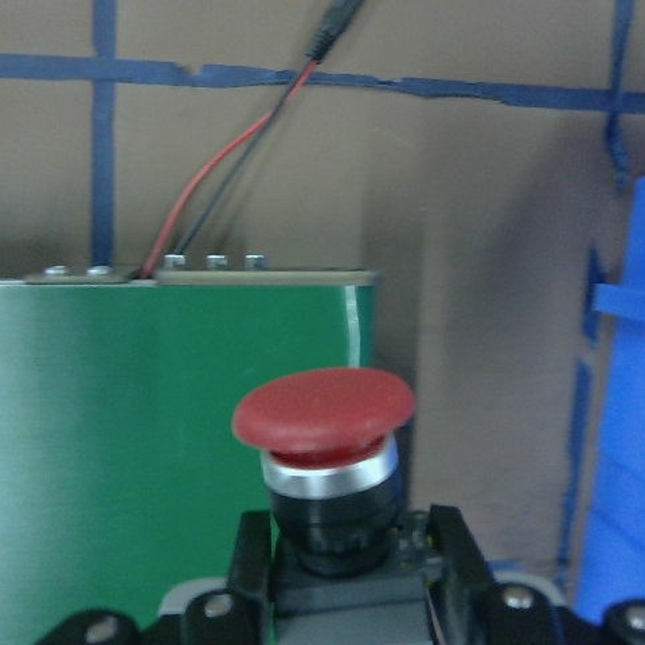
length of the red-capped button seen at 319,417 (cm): 4.2
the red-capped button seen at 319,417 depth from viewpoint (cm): 13.6
